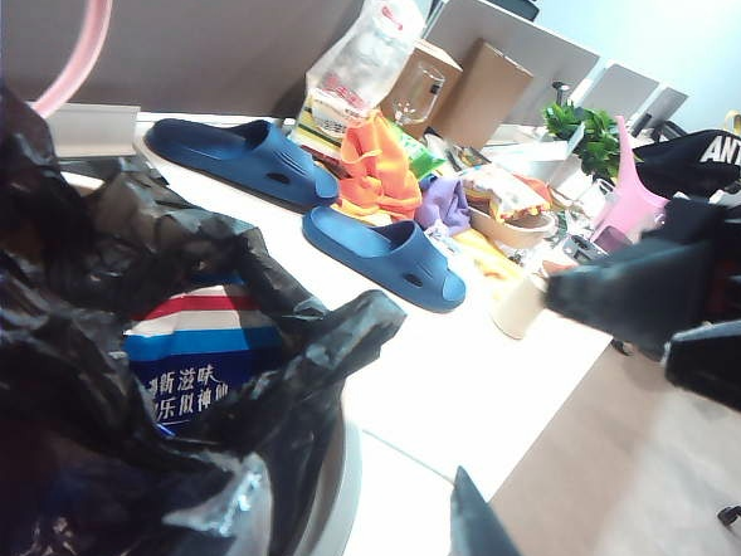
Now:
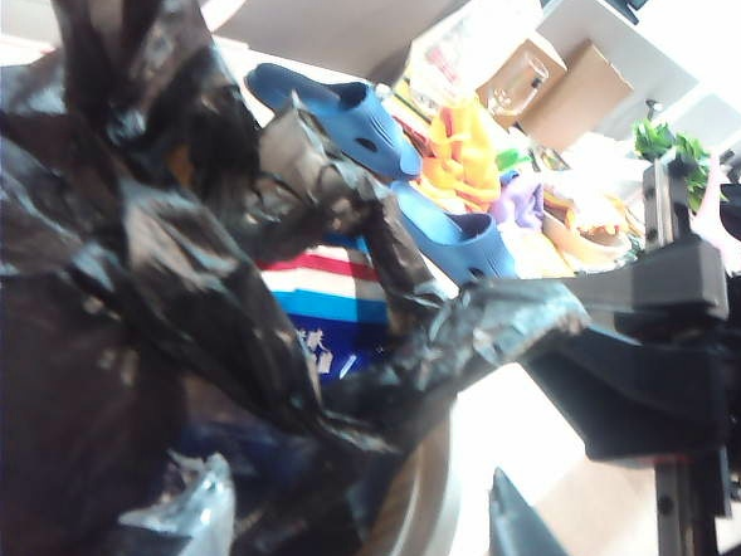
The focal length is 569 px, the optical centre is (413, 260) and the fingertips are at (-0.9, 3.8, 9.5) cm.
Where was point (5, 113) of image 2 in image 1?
out of view
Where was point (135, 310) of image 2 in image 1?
out of view
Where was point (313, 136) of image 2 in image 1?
[145, 193]
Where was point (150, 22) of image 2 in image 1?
out of view
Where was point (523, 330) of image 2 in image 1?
[353, 332]
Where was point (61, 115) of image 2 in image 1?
out of view
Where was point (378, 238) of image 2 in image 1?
[248, 269]
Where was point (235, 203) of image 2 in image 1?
[77, 266]
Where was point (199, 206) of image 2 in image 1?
[6, 276]
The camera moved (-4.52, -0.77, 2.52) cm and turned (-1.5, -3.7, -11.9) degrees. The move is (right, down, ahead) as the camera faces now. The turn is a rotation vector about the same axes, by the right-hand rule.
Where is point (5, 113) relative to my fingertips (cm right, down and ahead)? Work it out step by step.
Match in image 1: out of view, so can't triangulate
Depth ≈ 18.0 cm
Right of the camera = (x - centre x) * depth / focal length = (5 - 413) * 18.0 / 569 = -12.9 cm
Down from the camera = (y - centre y) * depth / focal length = (113 - 260) * 18.0 / 569 = -4.7 cm
From the fingertips = (right, down, depth) - fingertips = (-12.9, -4.7, 18.0) - (-0.9, 3.8, 9.5) = (-12.0, -8.5, 8.5) cm
Between the fingers? no
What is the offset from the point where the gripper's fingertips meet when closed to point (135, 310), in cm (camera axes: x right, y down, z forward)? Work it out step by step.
Match in image 1: out of view, so can't triangulate
Depth ≈ 11.2 cm
Right of the camera = (x - centre x) * depth / focal length = (135 - 413) * 11.2 / 569 = -5.5 cm
Down from the camera = (y - centre y) * depth / focal length = (310 - 260) * 11.2 / 569 = 1.0 cm
From the fingertips = (right, down, depth) - fingertips = (-5.5, 1.0, 11.2) - (-0.9, 3.8, 9.5) = (-4.6, -2.8, 1.7) cm
Between the fingers? no
